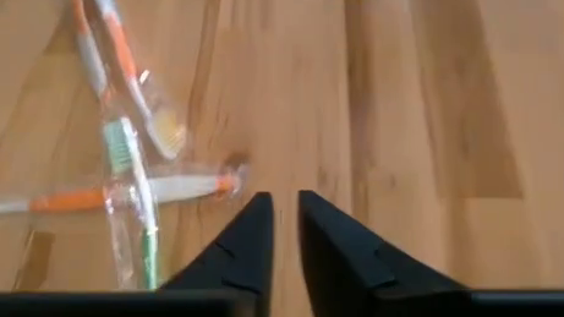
fingertip distance (the toothbrush seen at [166, 131]): 14.6 cm
